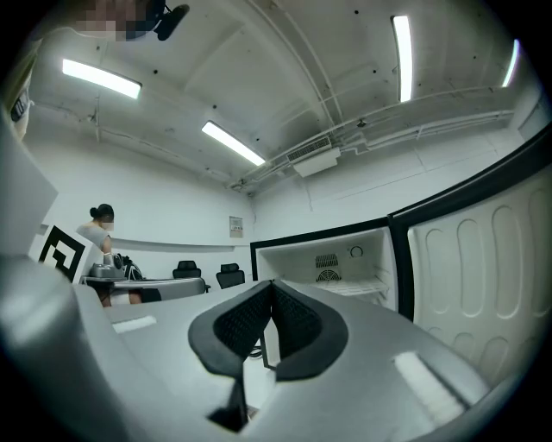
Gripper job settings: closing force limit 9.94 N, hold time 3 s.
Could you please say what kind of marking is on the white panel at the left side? A black-and-white square marker pattern
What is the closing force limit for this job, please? 9.94 N
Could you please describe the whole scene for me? A gripper with dark, ridged fingertips is in the foreground of a white room lit by long ceiling lights. To the right, a small fridge or freezer stands with its door open. On the left, a person with dark hair is near a desk, with black office chairs further back.
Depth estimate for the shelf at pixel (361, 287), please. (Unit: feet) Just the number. 1.0
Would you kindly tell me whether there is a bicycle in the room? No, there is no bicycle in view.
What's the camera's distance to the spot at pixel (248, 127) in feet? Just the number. 6.9
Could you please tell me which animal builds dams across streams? The beaver
